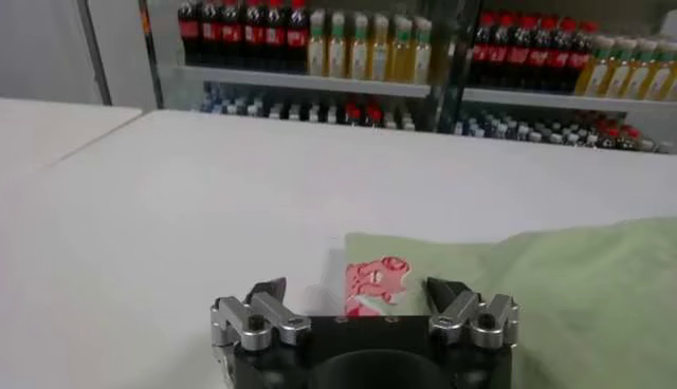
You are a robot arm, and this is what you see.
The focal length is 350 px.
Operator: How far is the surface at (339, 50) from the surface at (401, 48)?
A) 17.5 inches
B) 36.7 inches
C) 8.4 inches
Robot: C
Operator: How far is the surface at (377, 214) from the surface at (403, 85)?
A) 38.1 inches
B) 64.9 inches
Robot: A
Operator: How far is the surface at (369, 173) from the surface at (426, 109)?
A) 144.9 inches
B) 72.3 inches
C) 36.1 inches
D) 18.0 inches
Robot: C
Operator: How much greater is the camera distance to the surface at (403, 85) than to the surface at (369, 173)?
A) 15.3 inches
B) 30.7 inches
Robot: B
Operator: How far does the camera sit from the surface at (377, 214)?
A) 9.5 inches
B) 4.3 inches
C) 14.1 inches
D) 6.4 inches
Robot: C
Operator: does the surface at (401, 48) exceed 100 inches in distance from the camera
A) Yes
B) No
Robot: B
